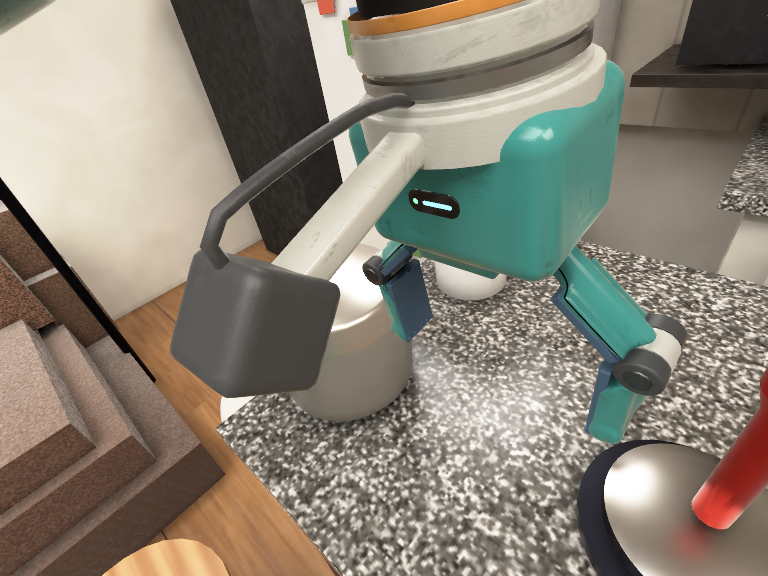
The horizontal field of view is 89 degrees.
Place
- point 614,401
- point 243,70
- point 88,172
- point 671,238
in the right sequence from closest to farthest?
point 614,401 → point 671,238 → point 243,70 → point 88,172

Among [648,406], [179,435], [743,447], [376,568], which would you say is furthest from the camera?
[179,435]

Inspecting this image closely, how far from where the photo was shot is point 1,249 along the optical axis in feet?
5.14

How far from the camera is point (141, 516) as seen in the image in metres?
1.26

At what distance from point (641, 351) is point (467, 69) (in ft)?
0.34

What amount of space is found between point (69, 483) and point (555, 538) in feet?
4.40

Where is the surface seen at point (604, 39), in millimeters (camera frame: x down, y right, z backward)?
(-773, 686, -1211)

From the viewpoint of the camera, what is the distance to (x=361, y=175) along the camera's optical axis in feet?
0.31

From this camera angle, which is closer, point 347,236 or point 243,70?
point 347,236

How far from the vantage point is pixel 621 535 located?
0.33m

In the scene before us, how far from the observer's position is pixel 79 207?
2072mm

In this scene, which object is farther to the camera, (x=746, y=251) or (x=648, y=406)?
(x=746, y=251)

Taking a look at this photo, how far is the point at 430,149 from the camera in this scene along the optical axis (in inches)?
3.82

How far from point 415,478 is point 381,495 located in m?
0.04

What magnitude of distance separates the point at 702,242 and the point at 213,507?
2082mm

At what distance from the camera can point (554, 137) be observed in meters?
0.09

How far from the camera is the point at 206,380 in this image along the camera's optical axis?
69 mm

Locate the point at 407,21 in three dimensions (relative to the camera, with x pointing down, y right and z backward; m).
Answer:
(-0.057, 0.005, -0.083)

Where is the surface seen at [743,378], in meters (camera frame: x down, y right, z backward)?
(0.108, 0.429, -0.465)

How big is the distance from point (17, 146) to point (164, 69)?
2.657ft

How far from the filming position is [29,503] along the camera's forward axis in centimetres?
107.1

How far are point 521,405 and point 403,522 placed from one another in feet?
0.64

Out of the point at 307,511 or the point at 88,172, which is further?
the point at 88,172
